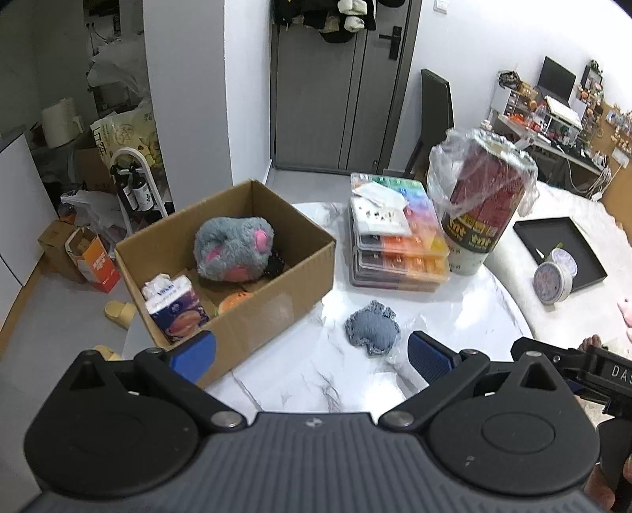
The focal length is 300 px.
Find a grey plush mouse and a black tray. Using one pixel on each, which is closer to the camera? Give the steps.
Grey plush mouse: at (231, 250), depth: about 31.2 cm
Black tray: at (543, 234), depth: about 92.8 cm
Depths: 31.2 < 92.8
Answer: grey plush mouse
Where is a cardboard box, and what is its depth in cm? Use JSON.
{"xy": [161, 248], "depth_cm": 32.3}
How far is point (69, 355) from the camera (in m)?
0.901
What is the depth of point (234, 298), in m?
0.319
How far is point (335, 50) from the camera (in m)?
1.325
